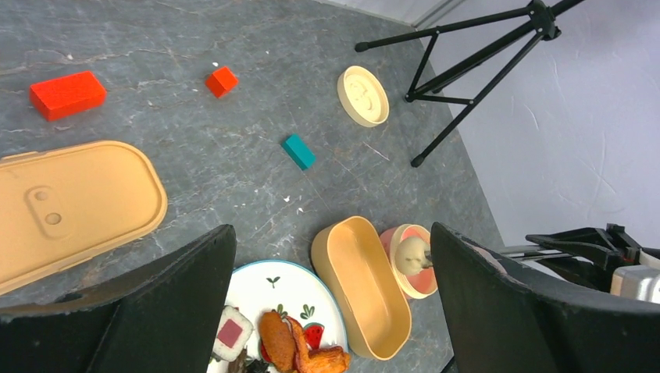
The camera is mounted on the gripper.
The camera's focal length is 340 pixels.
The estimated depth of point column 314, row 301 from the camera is 42.5 centimeters.
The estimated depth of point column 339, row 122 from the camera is 57.7 centimeters.
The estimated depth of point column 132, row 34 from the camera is 38.9 centimeters.
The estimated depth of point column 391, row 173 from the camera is 63.3 centimeters.
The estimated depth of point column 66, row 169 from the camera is 30.3 centimeters.
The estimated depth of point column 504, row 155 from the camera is 84.8 centimeters.
